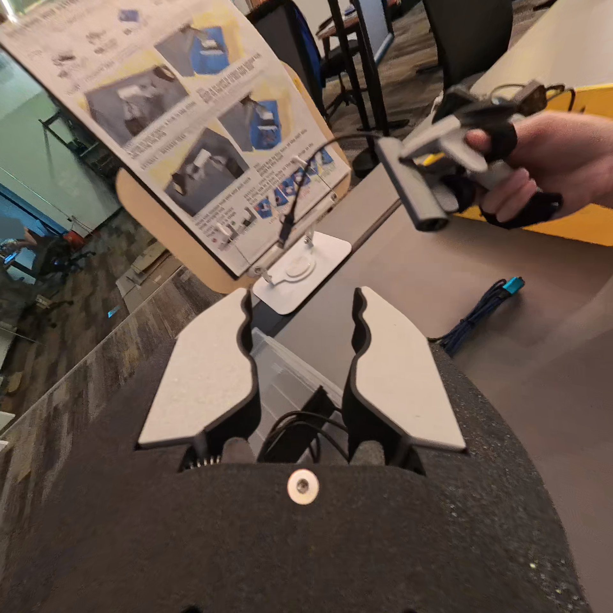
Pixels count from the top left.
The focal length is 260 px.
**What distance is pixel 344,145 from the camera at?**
About 2.588m.

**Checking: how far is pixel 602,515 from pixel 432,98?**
About 3.099m.

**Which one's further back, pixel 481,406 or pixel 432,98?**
Pixel 432,98.

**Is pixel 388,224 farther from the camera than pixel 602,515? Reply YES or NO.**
YES.

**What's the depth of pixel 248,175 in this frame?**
About 0.412m.

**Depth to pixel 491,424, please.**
About 0.065m.

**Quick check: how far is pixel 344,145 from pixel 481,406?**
About 3.030m.

